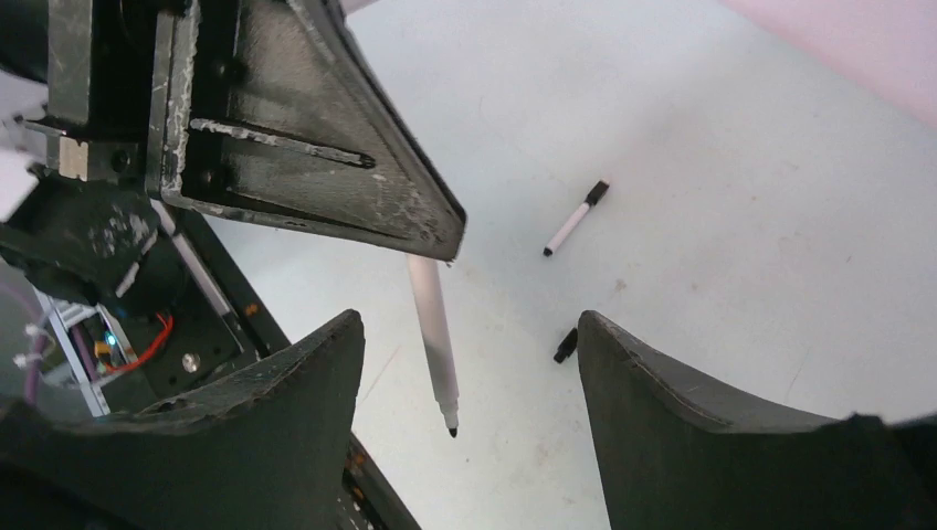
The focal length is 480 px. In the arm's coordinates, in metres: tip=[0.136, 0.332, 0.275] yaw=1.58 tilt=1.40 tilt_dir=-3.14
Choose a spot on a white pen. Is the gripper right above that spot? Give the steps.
White pen: pixel (600, 188)
Spot straight below the gripper: (479, 451)
Offset right in the picture: about 0.128 m
Offset up in the picture: about 0.252 m
Picture right, in the arm's axes = (cos(yaw), sin(yaw)) = (cos(1.58), sin(1.58)) = (-0.009, 1.000)
Picture up, in the arm's axes = (-sin(yaw), cos(yaw)) = (-1.000, -0.009)
Move = offset right * picture right + offset up * picture up = 0.128 * (-0.009, 1.000) + 0.252 * (-1.000, -0.009) = (-0.253, 0.126) m
New position = tip + move = (0.136, 0.332) + (-0.253, 0.126) = (-0.117, 0.458) m
Distance to move = sqrt((-0.253)^2 + 0.126^2) = 0.283 m
Lined up (within 0.02 m)? 0.283 >= 0.02, so no
